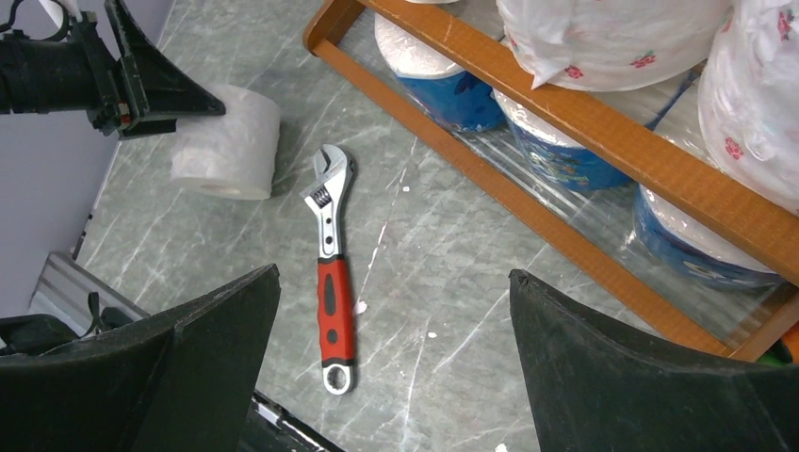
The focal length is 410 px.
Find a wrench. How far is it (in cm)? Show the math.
Pixel: (334, 167)
Edges: (327, 144), (328, 390)
Apparent span = √((328 - 327)² + (390 - 144)²) = 246 px
Physical span ≈ 25.2 cm
Distance from the camera = focal length × physical span / apparent span = 410 × 25.2 / 246 = 42.0 cm
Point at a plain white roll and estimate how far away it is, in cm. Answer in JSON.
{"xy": [225, 146], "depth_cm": 41.2}
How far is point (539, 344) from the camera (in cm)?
11.3
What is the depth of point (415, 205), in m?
0.402
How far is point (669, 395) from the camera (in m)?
0.056
